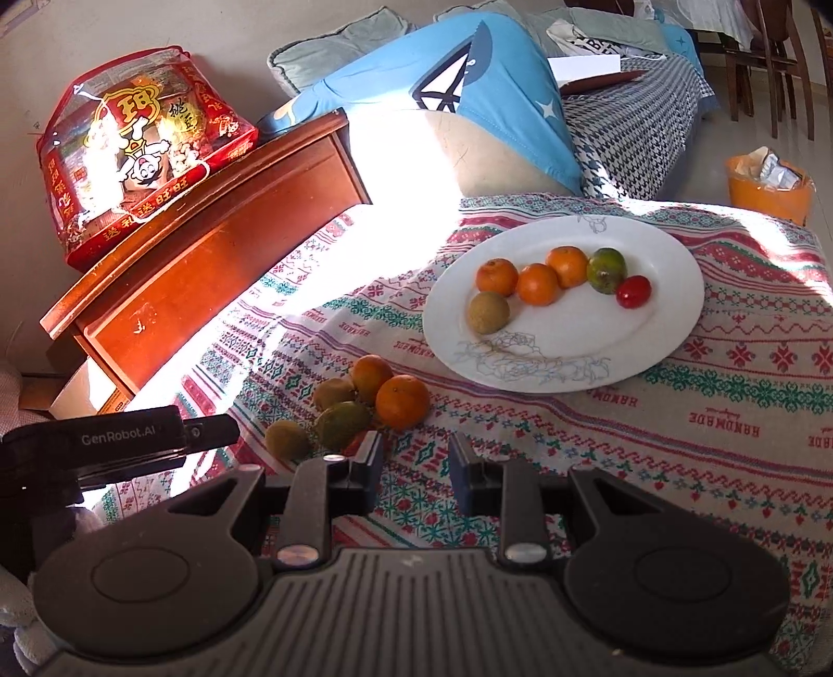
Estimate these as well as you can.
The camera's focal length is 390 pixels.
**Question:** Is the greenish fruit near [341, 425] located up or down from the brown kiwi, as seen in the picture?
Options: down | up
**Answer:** down

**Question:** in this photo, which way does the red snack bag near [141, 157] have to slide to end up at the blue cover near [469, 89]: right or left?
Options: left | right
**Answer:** right

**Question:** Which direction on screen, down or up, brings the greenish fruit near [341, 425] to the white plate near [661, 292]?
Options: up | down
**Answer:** up

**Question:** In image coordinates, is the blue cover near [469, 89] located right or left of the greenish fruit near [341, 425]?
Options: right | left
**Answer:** right

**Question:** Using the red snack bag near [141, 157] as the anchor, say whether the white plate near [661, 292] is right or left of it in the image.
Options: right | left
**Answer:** right

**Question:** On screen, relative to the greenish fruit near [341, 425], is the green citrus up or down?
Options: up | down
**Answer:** up

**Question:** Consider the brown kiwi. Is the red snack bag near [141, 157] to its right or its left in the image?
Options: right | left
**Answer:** left

